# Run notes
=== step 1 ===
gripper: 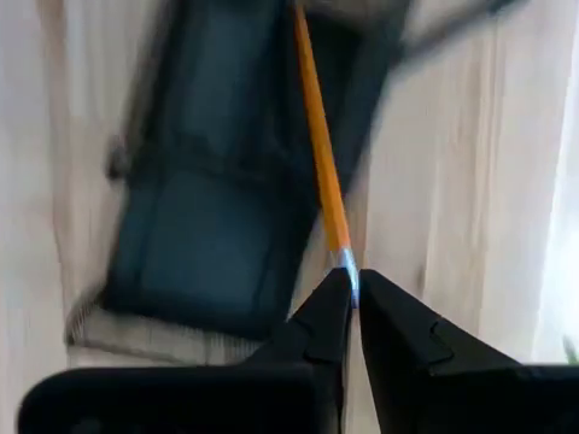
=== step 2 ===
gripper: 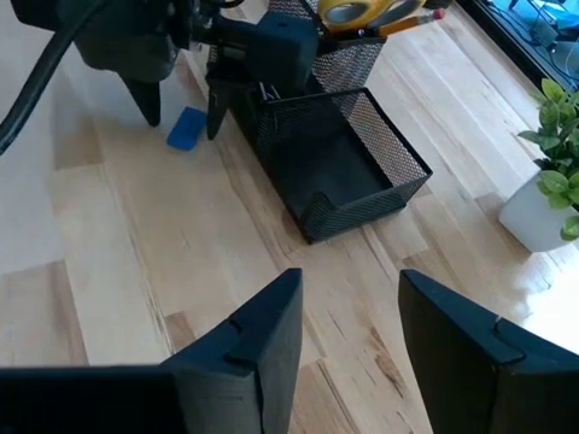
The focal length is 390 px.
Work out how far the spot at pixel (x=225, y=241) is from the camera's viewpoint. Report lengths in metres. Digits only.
0.290
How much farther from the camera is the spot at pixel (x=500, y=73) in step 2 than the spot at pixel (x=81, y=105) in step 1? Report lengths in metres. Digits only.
0.321
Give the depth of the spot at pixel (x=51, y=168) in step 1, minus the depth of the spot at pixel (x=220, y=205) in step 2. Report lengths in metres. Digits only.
-0.073
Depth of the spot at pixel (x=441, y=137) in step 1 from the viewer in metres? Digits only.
0.247
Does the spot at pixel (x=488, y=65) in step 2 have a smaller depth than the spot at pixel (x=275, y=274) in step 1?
no
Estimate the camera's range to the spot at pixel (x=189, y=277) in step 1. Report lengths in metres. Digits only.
0.246
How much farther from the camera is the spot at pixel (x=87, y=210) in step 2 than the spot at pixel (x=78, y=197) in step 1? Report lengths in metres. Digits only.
0.040
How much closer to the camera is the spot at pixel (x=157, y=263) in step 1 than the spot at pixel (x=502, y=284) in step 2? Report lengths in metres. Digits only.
0.094
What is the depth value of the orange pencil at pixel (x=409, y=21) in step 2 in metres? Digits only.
0.278
